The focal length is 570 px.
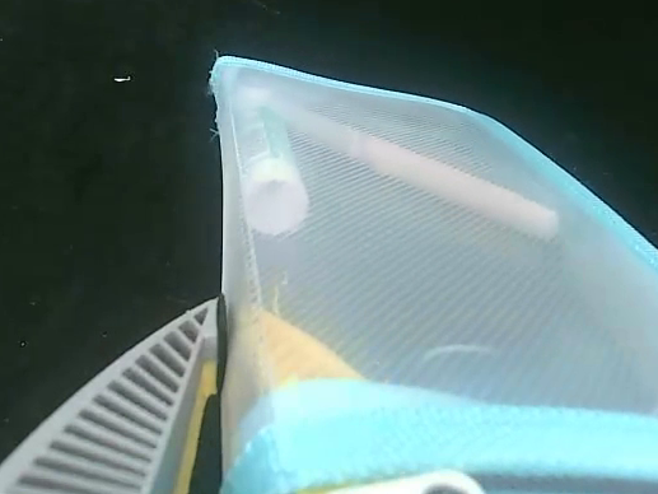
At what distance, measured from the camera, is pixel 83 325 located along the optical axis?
247 millimetres

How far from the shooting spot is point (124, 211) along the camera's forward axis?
0.27 m

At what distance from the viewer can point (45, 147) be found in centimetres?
26.8

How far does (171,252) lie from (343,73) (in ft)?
0.47

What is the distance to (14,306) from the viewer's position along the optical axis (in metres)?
0.24

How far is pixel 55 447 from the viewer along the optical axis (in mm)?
90

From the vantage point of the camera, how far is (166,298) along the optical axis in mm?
258

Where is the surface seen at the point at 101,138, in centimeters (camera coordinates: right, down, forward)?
(-11.1, -5.3, 27.4)

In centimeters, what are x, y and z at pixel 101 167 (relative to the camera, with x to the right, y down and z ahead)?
(-10.9, -3.8, 26.9)

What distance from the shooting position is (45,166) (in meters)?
0.27

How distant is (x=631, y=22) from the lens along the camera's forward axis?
387 millimetres

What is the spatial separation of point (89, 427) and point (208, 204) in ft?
0.62

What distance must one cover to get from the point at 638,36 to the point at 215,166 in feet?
0.96

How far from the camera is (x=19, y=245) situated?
0.25m

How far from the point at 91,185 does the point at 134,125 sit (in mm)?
38

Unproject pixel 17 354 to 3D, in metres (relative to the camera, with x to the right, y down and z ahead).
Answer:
(-0.132, 0.046, 0.238)

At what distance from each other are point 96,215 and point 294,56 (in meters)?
0.14
